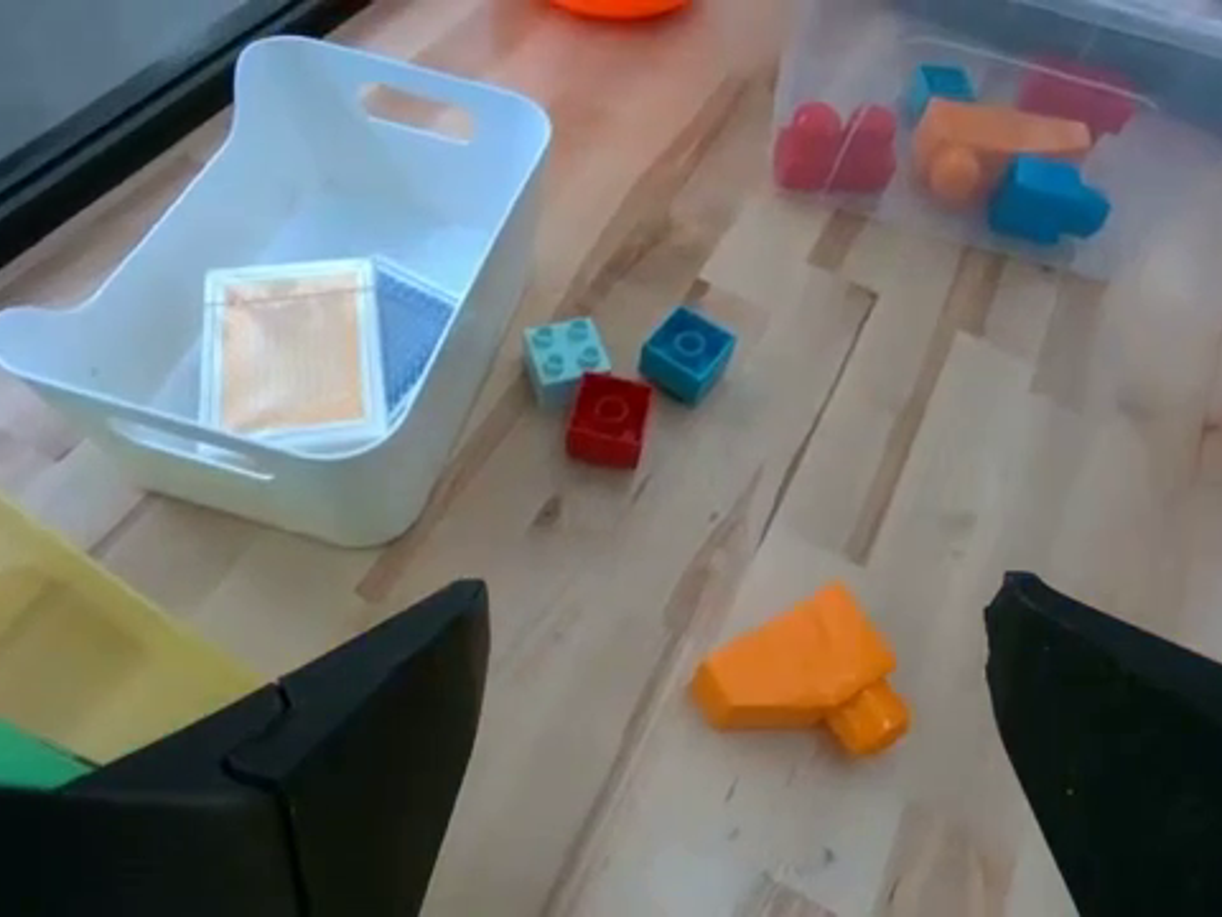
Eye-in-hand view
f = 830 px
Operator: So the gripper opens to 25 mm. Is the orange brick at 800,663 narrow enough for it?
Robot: no
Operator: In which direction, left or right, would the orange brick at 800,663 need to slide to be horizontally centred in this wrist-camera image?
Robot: left
